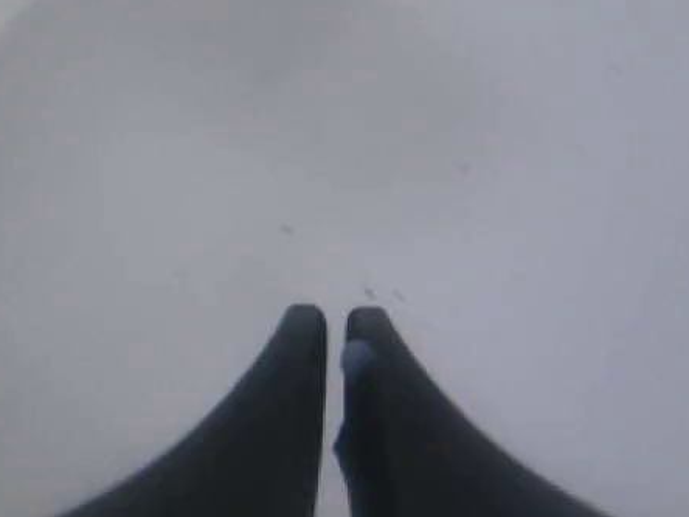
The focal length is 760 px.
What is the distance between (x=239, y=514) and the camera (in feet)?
0.21

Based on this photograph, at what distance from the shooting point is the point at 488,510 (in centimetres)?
6.5

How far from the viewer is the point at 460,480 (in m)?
0.07

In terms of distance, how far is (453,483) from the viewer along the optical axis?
0.07 m

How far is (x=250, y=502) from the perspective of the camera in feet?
0.22

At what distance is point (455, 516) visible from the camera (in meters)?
0.06

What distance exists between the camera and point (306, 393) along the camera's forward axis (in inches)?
3.70

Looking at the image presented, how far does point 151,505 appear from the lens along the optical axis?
64 millimetres
